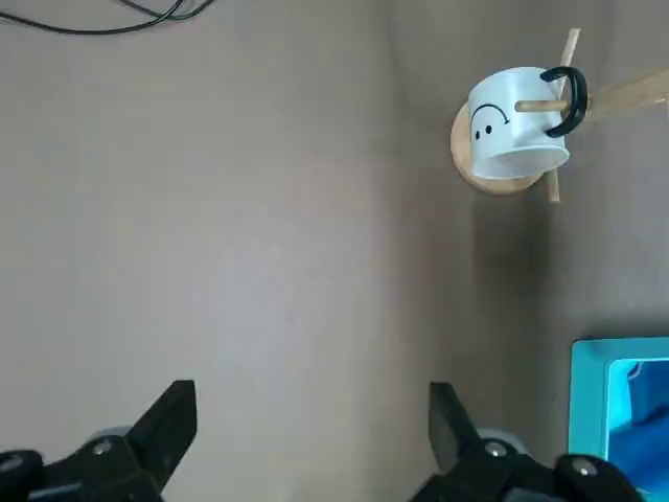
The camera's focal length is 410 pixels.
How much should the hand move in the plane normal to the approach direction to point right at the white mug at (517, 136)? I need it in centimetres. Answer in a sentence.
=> It's 17.5 cm right and 13.4 cm up.
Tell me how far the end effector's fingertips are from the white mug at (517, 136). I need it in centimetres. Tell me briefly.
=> About 33.0 cm straight-line.
